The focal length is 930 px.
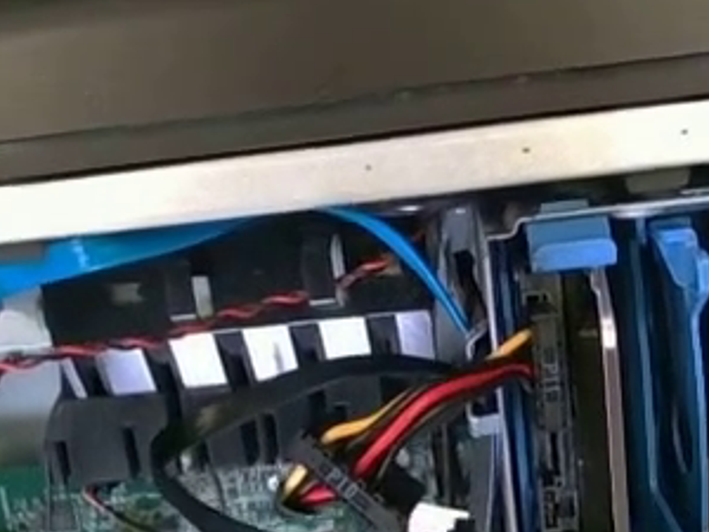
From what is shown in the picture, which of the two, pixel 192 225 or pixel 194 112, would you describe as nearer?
pixel 194 112

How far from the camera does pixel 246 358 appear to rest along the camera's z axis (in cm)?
25.5

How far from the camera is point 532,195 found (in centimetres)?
18.9

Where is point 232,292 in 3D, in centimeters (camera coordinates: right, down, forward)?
(-3.1, 0.7, 24.1)

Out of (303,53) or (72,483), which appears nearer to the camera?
(303,53)

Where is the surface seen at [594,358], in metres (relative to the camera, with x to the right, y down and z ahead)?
(0.050, 0.019, 0.192)

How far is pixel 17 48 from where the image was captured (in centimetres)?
17.3

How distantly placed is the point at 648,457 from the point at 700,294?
5.6 cm

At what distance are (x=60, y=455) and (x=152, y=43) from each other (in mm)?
146

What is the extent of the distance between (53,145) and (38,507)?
8.80 inches

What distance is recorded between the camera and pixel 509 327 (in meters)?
0.20

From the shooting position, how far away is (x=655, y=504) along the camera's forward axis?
220 millimetres

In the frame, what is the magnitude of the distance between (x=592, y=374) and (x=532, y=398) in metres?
0.01

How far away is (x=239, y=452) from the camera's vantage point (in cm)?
26.4

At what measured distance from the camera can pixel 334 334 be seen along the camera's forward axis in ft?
0.81

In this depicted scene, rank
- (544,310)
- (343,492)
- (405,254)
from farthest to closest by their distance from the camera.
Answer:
(405,254), (544,310), (343,492)

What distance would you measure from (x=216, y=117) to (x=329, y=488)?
0.226 ft

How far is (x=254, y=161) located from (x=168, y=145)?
0.052ft

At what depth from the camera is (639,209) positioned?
187 mm

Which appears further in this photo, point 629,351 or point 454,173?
point 629,351

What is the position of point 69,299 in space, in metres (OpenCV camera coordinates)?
(-0.076, 0.009, 0.253)

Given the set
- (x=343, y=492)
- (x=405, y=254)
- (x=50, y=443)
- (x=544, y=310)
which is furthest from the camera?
(x=50, y=443)

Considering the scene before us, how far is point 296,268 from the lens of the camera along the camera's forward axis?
23.8 cm
